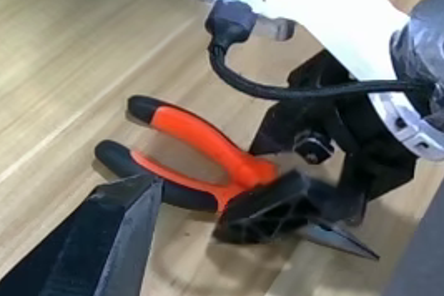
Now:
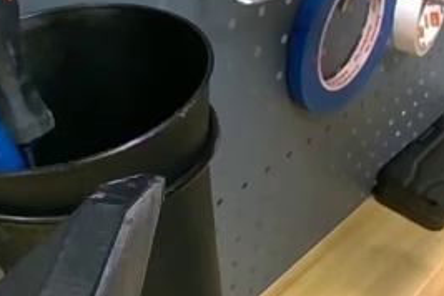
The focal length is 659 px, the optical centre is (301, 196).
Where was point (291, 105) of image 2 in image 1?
out of view
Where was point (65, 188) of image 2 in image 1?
out of view
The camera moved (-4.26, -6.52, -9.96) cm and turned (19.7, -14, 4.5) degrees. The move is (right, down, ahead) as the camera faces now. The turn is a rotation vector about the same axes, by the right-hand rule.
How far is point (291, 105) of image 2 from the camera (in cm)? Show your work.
Same point in image 1: out of view, so can't triangulate
Depth ≈ 43.5 cm
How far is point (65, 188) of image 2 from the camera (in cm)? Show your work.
Same point in image 1: out of view, so can't triangulate
Depth ≈ 16.0 cm
